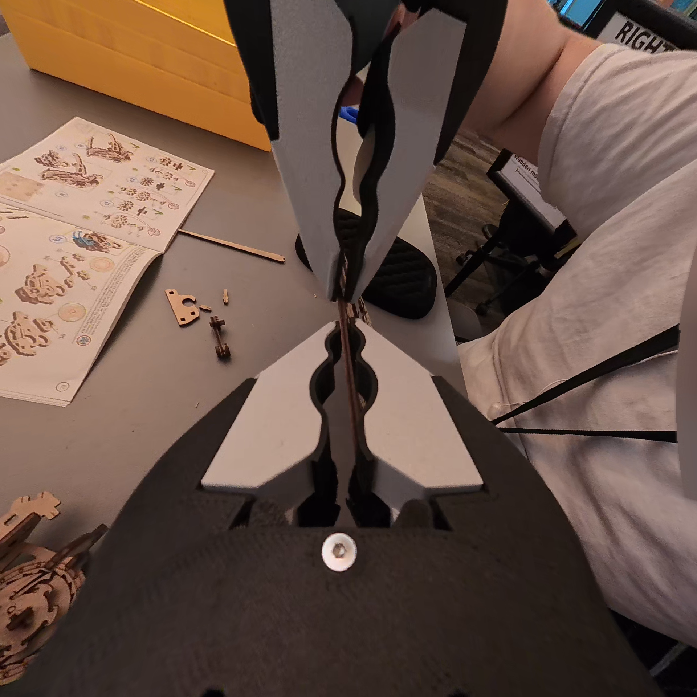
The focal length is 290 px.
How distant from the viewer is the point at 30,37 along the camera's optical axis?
0.996 ft

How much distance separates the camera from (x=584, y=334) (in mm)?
289

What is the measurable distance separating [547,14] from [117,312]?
425mm

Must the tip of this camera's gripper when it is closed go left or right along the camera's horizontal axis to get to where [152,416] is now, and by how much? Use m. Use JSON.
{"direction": "left", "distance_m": 0.135}

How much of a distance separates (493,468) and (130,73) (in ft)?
1.698

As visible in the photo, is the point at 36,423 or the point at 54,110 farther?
the point at 54,110

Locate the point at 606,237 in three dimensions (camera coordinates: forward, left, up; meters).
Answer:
(0.284, -0.250, 0.107)

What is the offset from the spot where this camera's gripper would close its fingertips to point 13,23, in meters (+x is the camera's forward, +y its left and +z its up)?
(0.142, 0.337, 0.313)

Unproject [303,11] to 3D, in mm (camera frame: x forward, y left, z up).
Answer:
(86, 13, 99)

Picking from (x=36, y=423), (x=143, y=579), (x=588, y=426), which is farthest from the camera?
(x=588, y=426)

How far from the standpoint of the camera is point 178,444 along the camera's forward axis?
74mm

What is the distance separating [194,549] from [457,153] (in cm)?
367.9

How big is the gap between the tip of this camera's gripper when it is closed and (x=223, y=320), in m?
0.142

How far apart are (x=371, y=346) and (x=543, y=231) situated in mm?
726

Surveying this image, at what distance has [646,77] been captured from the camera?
24.0cm

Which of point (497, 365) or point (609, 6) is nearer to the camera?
point (497, 365)

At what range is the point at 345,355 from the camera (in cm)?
12.9

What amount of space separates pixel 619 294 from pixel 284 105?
0.324 m

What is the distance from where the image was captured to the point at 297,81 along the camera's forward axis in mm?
93

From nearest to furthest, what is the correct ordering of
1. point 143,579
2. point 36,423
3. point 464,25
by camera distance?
1. point 143,579
2. point 464,25
3. point 36,423

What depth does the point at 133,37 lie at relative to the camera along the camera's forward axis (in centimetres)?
30.6

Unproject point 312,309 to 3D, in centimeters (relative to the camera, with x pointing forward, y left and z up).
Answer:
(30.6, 3.7, 4.1)

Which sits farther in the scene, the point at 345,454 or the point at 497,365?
the point at 497,365

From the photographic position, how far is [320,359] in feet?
0.342

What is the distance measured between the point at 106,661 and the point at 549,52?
433mm

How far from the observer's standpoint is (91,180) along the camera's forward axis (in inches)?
11.02

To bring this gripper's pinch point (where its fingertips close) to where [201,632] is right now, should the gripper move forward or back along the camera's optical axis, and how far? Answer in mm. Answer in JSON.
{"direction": "back", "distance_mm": 111}
